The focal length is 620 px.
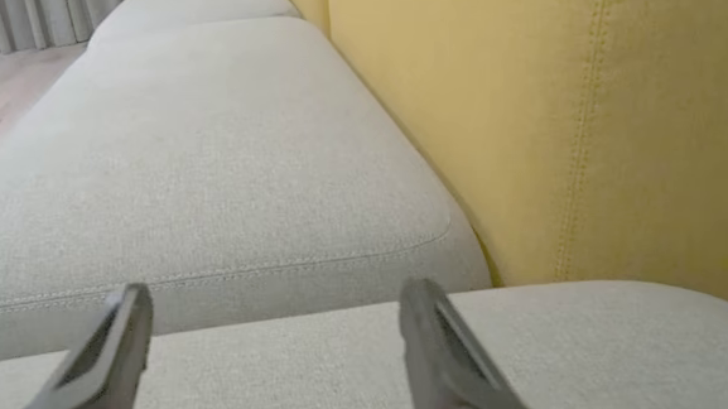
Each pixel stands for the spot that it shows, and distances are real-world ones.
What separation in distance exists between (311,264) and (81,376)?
1.411ft

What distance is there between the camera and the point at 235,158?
0.635m

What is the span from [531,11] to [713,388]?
0.293 metres

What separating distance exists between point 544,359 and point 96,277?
1.145 feet

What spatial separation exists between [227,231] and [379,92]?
513 millimetres

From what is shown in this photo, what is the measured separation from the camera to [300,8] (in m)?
1.745

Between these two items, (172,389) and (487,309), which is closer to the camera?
(172,389)

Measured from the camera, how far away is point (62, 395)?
0.248 ft

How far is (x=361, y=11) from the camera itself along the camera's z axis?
1.103 metres

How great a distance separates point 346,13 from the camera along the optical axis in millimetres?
1231

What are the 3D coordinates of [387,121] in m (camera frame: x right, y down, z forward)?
(0.027, -0.100, 0.781)

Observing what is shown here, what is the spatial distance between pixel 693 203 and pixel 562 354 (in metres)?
0.219

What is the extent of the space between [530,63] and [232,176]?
11.13 inches

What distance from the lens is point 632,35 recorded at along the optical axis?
44.6 centimetres

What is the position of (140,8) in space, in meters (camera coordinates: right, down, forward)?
(-0.655, -0.579, 1.790)

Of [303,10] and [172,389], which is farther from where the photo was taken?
[303,10]

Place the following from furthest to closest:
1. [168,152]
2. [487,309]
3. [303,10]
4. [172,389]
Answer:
[303,10] → [168,152] → [487,309] → [172,389]

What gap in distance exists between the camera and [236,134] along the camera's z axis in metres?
0.695

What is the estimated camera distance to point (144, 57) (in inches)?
42.62

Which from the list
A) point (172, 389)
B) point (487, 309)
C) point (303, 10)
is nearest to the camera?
point (172, 389)

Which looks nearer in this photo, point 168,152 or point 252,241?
point 252,241

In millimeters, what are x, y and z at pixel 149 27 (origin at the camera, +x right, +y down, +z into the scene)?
(-521, -433, 1483)

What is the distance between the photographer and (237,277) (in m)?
0.500
